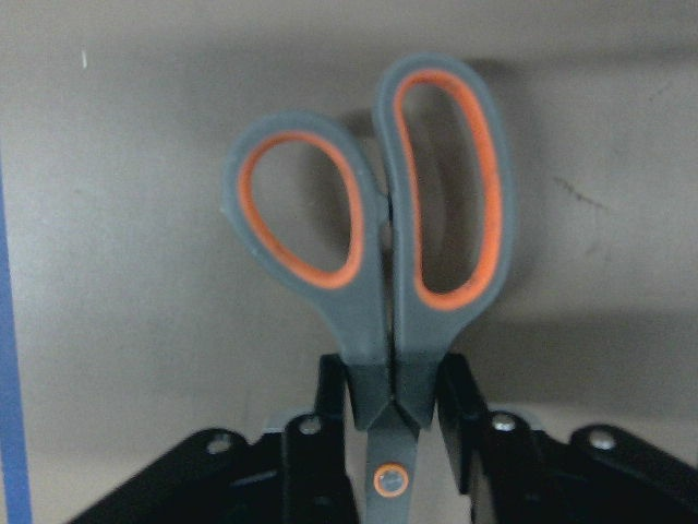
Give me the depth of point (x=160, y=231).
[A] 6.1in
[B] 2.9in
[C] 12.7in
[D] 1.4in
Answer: [A] 6.1in
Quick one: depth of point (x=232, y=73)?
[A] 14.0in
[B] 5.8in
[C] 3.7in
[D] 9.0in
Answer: [B] 5.8in
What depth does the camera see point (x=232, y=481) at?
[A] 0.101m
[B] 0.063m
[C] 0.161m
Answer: [A] 0.101m
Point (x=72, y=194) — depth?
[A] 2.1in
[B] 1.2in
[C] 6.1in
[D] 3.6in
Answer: [C] 6.1in
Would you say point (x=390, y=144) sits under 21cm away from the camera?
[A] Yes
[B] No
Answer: [A] Yes
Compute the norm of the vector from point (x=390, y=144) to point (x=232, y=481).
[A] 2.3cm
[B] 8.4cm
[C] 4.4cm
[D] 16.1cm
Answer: [B] 8.4cm
